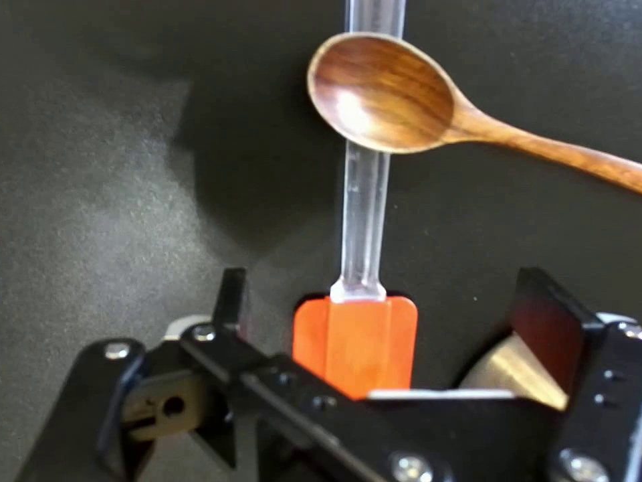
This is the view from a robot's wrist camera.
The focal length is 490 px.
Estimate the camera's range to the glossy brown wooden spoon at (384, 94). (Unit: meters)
The depth is 0.203 m.
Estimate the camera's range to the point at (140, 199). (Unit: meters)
The depth is 0.209 m.
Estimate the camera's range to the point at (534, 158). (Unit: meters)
The depth is 0.234 m.
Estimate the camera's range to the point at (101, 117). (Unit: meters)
The depth is 0.198 m.
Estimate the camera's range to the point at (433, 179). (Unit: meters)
The depth is 0.229 m.
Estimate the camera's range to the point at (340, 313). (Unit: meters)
The depth is 0.234 m.
